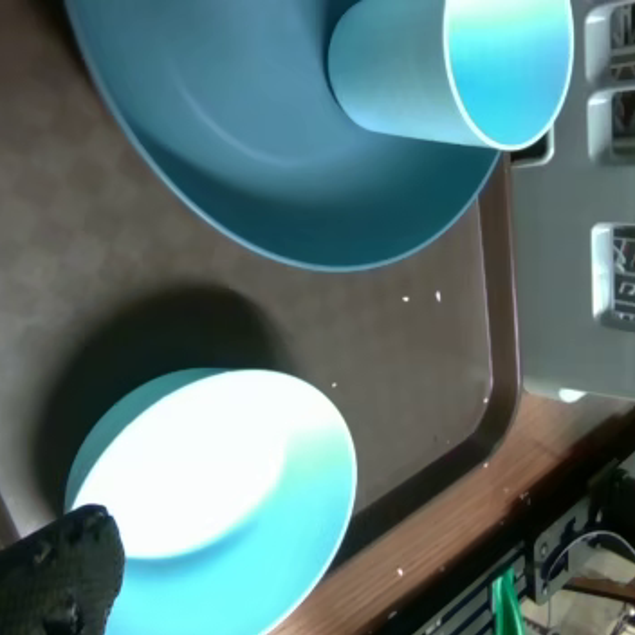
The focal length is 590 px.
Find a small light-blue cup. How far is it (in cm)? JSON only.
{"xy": [448, 65], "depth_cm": 19.5}
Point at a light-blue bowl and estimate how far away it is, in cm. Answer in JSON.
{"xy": [183, 607], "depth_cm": 24.8}
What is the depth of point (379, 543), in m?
0.356
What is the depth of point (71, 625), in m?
0.083
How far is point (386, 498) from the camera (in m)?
0.346
